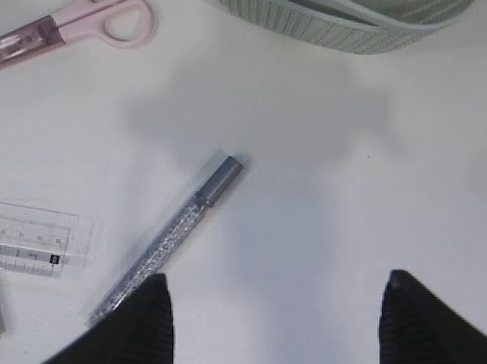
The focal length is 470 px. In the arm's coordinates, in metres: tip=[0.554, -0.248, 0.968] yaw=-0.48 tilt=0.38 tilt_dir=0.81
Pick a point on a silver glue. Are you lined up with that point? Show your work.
Silver glue: at (172, 238)
Going straight down, the gripper lands at: (238, 210)
Offset right in the picture ≈ -0.040 m
Offset up in the picture ≈ -0.015 m
Picture right, in the arm's axes = (cos(yaw), sin(yaw)) = (cos(-0.48), sin(-0.48)) = (0.887, -0.462)
Picture up, in the arm's axes = (-sin(yaw), cos(yaw)) = (0.462, 0.887)
Move = offset right · picture right + offset up · picture up = -0.040 · (0.887, -0.462) + (-0.015) · (0.462, 0.887) = (-0.042, 0.005) m
Target = tip + move = (0.554, -0.248) + (-0.042, 0.005) = (0.512, -0.243) m
Distance to move = √((-0.042)² + 0.005²) = 0.042 m
Lined up (within 0.02 m)? 0.042 ≥ 0.02, so no
